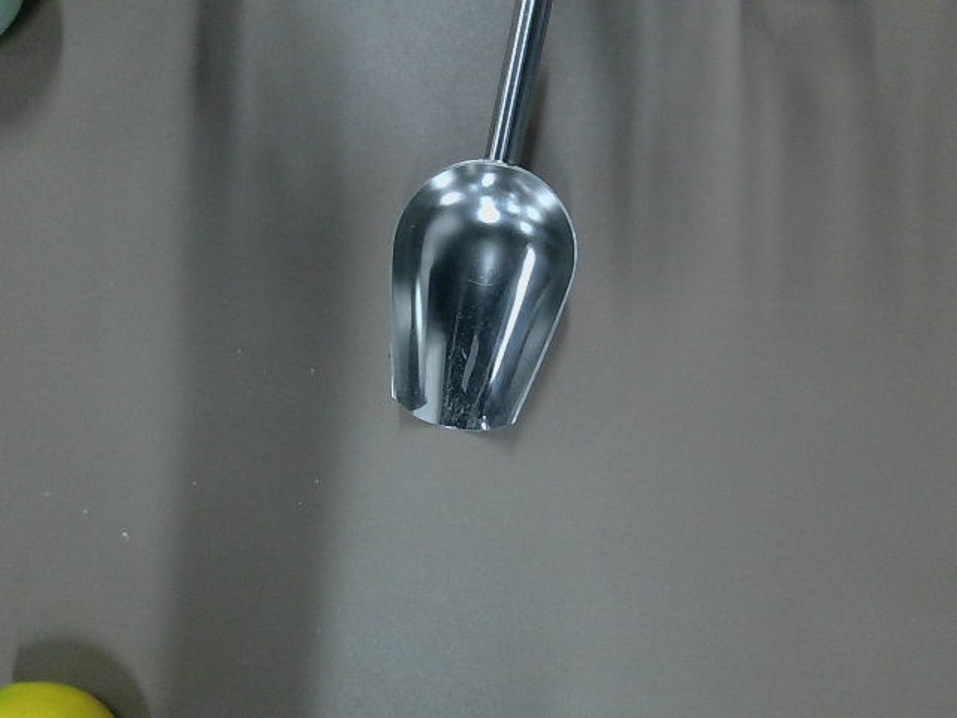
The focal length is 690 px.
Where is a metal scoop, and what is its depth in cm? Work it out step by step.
Pixel: (479, 305)
Endpoints: (404, 211), (569, 217)
Apparent size = sqrt((569 - 404)^2 + (217 - 211)^2) = 165 px
True size ≈ 8.6 cm
Depth = focal length * true size / apparent size = 690 * 8.6 / 165 = 36.0 cm
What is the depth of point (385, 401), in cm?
40.2
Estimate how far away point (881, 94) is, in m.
0.406
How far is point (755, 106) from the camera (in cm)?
40.5
